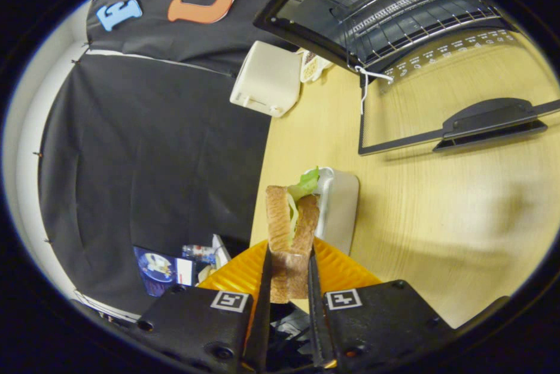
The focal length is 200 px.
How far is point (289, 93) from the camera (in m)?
0.401
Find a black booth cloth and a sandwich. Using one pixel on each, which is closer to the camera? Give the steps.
Black booth cloth: at (153, 158), depth ~ 81.5 cm
Sandwich: at (286, 242), depth ~ 11.5 cm
Comparison: 11.5 < 81.5
Closer: sandwich
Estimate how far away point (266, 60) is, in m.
0.391
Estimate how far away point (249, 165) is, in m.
1.010
